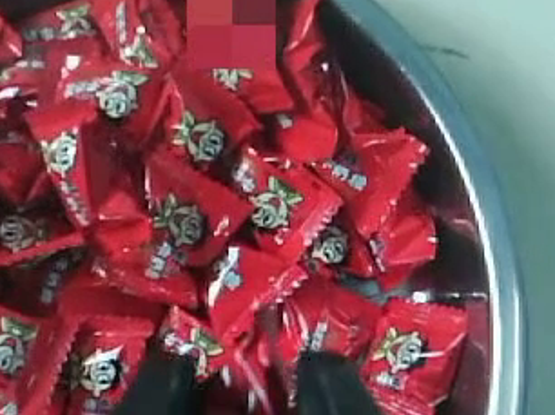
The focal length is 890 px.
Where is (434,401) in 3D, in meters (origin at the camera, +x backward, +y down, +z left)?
(-0.236, 0.050, -0.041)

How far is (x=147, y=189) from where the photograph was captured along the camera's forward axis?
24.0 centimetres

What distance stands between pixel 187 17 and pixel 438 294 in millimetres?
104

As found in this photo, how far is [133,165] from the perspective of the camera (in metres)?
0.241

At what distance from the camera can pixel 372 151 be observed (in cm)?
23.5

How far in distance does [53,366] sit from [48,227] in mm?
39

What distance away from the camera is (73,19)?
27.0 centimetres

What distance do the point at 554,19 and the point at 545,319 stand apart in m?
0.088

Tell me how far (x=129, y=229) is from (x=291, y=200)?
0.148 feet

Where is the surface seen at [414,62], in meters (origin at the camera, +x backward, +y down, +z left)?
(-0.232, -0.038, -0.035)

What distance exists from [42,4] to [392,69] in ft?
0.381

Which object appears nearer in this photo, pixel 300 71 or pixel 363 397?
pixel 363 397

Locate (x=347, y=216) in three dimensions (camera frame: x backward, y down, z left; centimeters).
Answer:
(-24.5, 0.2, -1.9)

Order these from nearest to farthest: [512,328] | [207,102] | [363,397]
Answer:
[363,397] < [512,328] < [207,102]

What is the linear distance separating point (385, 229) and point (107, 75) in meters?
0.087

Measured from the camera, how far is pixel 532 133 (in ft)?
0.858

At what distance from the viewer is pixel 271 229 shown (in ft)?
0.819

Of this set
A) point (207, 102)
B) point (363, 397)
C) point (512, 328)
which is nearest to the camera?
point (363, 397)

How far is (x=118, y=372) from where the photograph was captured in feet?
0.804

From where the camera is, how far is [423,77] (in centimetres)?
23.0

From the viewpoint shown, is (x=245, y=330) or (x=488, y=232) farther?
(x=245, y=330)

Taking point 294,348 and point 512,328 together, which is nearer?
point 512,328

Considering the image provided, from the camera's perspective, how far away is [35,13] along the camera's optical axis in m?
0.279
